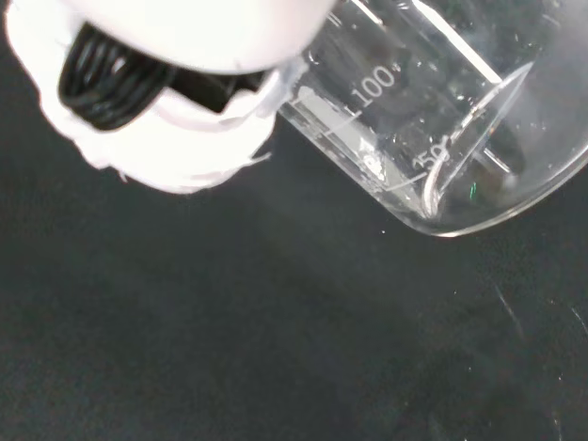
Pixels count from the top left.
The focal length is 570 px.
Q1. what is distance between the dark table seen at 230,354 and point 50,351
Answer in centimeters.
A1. approx 6.8 cm

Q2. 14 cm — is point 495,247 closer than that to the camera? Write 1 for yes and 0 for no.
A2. 0

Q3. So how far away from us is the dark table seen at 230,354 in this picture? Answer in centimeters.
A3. It's 23.5 cm away.

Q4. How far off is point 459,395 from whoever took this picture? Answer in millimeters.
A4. That's 248 mm.

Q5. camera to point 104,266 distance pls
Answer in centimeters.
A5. About 23.4 cm.

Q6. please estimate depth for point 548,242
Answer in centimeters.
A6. Somewhere near 27.2 cm.

